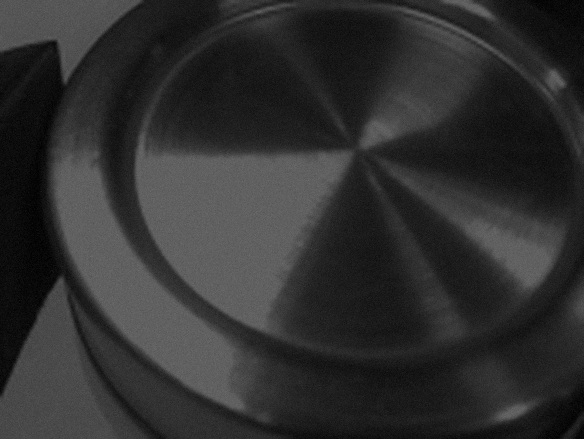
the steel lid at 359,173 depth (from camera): 8.4 cm.
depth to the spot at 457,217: 8.2 cm.
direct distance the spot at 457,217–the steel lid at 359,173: 1.2 cm.
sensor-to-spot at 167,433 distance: 7.8 cm.
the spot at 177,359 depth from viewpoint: 7.2 cm.
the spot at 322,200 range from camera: 8.2 cm.
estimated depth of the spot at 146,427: 8.0 cm.
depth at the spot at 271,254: 7.9 cm.
